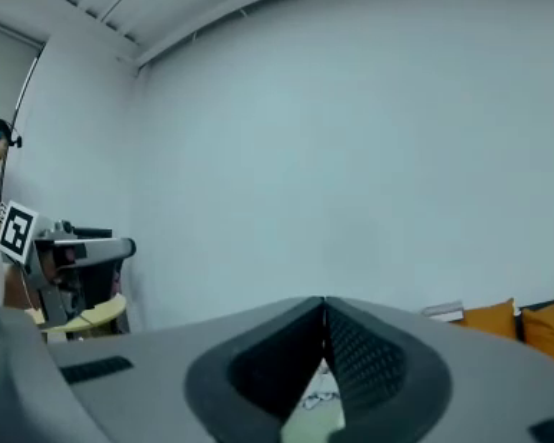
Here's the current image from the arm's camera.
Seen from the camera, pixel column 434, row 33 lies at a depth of 63cm.
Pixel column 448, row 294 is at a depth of 68cm.
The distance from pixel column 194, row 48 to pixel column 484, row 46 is 200cm.
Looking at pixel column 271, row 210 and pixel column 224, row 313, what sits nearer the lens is pixel column 271, row 210.
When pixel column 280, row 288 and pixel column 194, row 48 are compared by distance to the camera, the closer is pixel column 280, row 288.
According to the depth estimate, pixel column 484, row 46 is 51cm from the camera.
